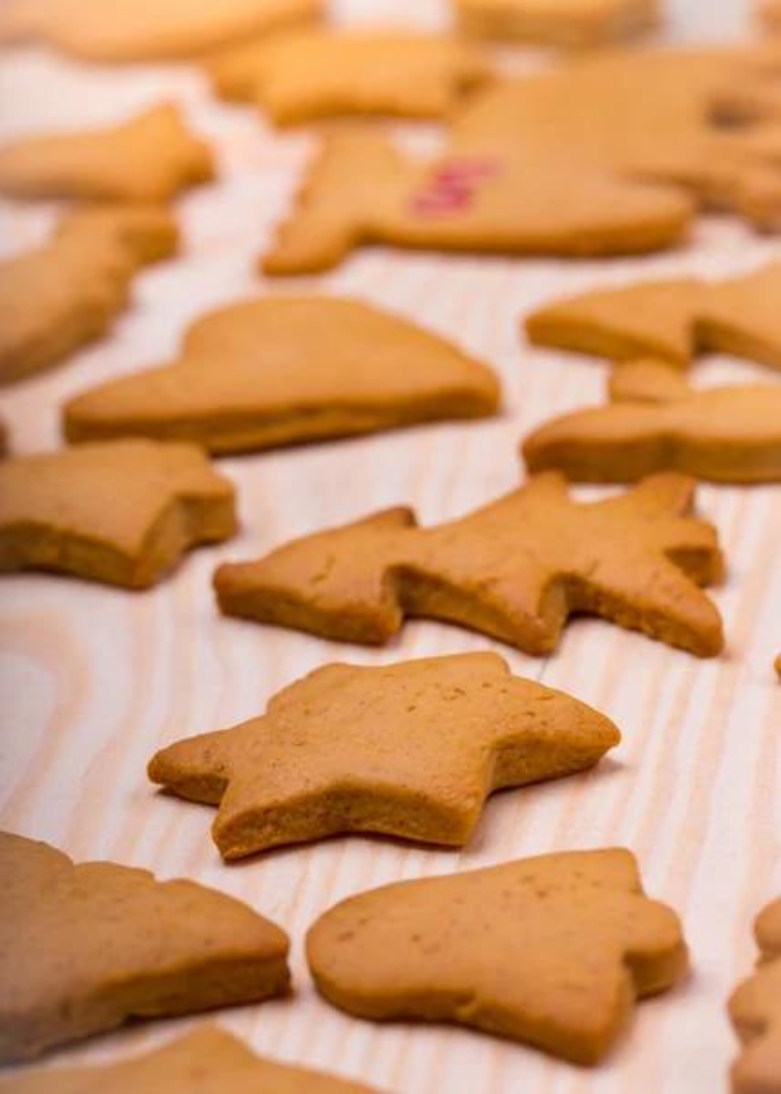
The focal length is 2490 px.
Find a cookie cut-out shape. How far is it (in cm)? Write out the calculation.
Pixel: (499, 571)
Edge pixels: (218, 586), (721, 560)
Apparent size = √((721 - 218)² + (586 - 560)²) = 504 px
Real size ≈ 8.0 cm
Depth = focal length × real size / apparent size = 2490 × 8.0 / 504 = 39.5 cm
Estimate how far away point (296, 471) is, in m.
0.451
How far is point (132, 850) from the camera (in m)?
0.353
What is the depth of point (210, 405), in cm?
45.2
